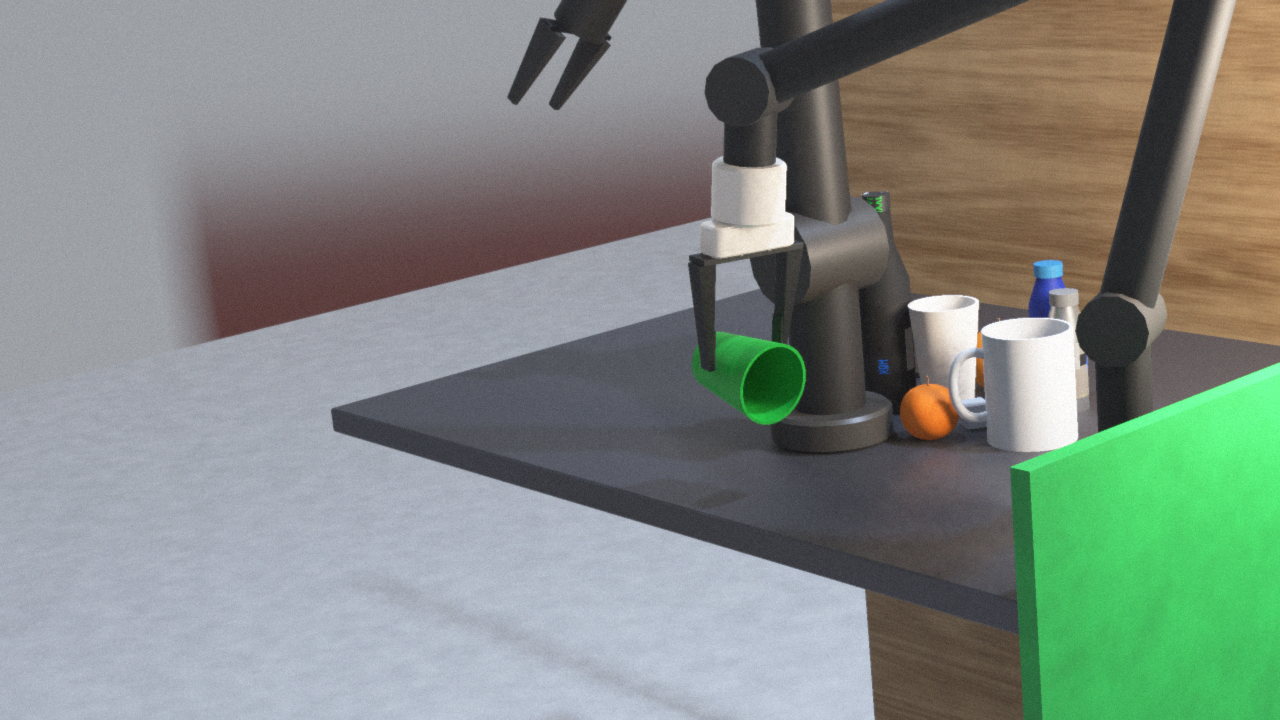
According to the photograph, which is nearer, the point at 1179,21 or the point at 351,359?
the point at 1179,21

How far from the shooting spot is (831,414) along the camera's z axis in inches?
84.45

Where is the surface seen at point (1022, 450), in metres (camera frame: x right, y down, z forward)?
(0.378, 0.089, 2.079)

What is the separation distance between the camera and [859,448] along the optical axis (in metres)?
2.13

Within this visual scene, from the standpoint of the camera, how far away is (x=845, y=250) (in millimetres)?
2099

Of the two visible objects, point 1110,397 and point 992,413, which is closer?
point 1110,397

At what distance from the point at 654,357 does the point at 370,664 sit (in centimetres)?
155.9

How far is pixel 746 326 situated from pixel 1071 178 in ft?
1.48

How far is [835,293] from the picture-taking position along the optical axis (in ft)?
6.94

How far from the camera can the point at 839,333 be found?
2.13 meters

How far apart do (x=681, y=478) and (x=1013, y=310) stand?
723mm

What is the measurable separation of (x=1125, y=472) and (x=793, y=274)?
0.42 m

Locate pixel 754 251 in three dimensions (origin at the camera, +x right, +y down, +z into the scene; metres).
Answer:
(0.107, -0.101, 1.958)

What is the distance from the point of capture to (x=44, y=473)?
5453mm

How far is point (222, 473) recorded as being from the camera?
208.45 inches

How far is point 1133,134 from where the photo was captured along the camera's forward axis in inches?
101.39

